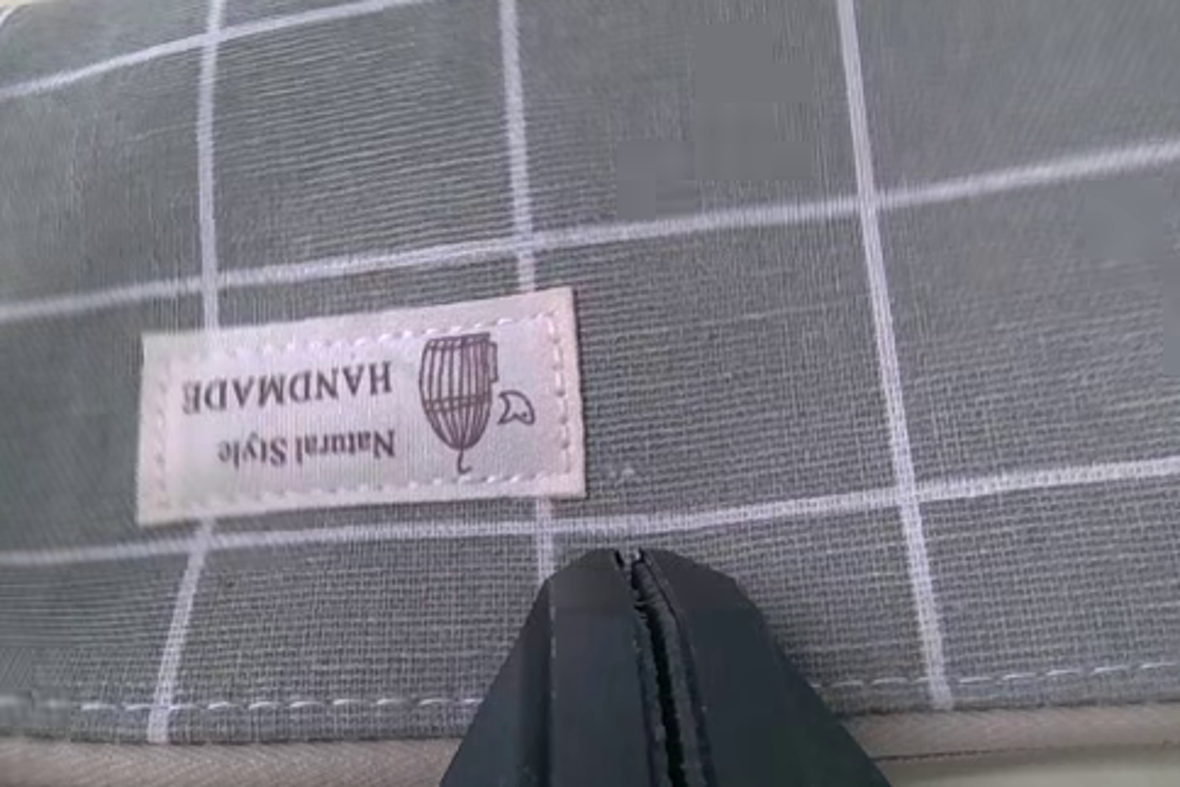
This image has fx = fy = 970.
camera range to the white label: 10.9 cm
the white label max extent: 5.2 cm
